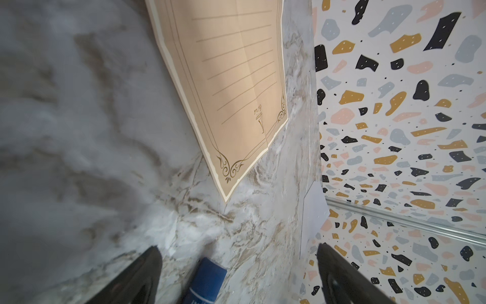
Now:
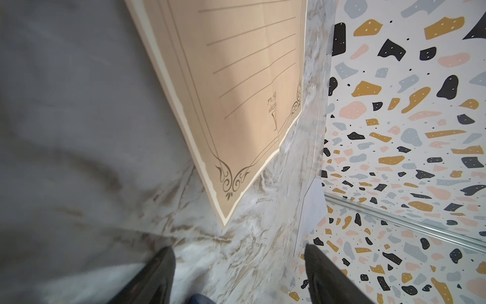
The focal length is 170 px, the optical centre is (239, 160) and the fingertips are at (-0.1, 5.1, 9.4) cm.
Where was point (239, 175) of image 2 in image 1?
[235, 165]
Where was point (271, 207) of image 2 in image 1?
[268, 200]
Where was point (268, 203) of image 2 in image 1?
[264, 195]
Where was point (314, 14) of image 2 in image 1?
[290, 44]
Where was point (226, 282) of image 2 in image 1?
[230, 257]
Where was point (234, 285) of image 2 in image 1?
[238, 264]
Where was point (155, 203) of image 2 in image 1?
[179, 178]
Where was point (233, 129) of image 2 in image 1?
[229, 131]
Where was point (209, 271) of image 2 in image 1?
[216, 242]
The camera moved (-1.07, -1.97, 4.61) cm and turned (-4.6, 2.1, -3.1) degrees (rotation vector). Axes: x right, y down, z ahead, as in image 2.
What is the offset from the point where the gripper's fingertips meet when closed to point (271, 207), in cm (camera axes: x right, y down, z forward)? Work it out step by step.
In image 1: (268, 200)
Lens distortion: small
With the camera's turn undone = (268, 200) rotated by (4.6, -2.1, 3.1) degrees = (259, 187)
Shift in y = 187 - 207 = -20 px
Pixels from centre = 187 - 160 = 27 px
Depth = (focal length × move down - pixels from centre × move ahead) / shift = (170 × (-1.97) - 27 × 4.61) / (-20) = (-334.9 - 124.47) / (-20) = -459.37 / (-20) = 23.0 cm
Right of the camera ≈ 4.3 cm
Down from the camera ≈ 5.9 cm
From the fingertips = (right, down, depth) - fingertips = (4.3, 5.9, 23.0) - (-0.1, 5.1, 9.4) = (4.4, 0.8, 13.6) cm
Between the fingers? no
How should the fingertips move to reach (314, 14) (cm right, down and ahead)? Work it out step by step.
In image 1: (290, 44)
Lens distortion: small
With the camera's turn undone = (290, 44) rotated by (4.6, -2.1, 3.1) degrees = (293, 27)
Shift in x = 293 - 314 = -21 px
Pixels from centre = 293 - 239 = 54 px
Depth = (focal length × move right - pixels from centre × move ahead) / shift = (170 × (-1.07) - 54 × 4.61) / (-21) = (-181.9 - 248.94) / (-21) = -430.84 / (-21) = 20.5 cm
Right of the camera ≈ 9.0 cm
Down from the camera ≈ -16.4 cm
From the fingertips = (right, down, depth) - fingertips = (9.0, -16.4, 20.5) - (-0.1, 5.1, 9.4) = (9.1, -21.5, 11.1) cm
Between the fingers? no
